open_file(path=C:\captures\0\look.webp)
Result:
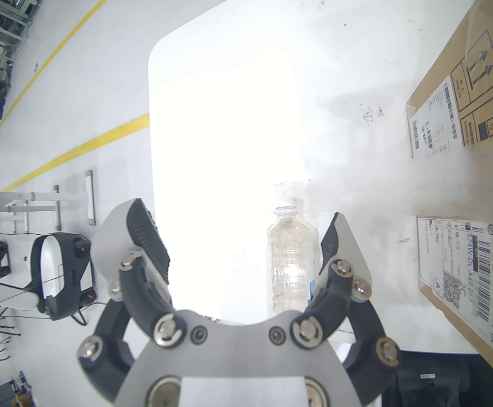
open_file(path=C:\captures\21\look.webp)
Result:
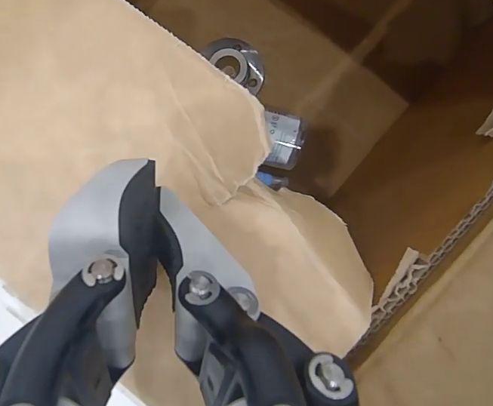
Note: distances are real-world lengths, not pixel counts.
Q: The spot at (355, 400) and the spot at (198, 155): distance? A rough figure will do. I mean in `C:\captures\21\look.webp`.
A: 84 mm
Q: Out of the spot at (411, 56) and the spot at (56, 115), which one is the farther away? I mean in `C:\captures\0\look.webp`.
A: The spot at (56, 115)
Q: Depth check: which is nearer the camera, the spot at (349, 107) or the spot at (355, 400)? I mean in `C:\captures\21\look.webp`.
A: The spot at (355, 400)
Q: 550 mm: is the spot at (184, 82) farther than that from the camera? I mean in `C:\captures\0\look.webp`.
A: No
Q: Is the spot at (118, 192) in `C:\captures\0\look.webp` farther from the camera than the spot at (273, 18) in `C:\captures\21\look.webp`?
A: Yes
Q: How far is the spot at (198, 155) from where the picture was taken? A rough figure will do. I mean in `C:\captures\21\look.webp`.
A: 128 mm
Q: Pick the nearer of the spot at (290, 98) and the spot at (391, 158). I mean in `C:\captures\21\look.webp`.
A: The spot at (391, 158)
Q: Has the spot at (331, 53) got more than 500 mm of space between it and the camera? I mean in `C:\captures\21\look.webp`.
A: No
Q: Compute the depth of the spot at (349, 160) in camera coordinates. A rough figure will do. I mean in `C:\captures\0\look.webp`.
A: 245 mm
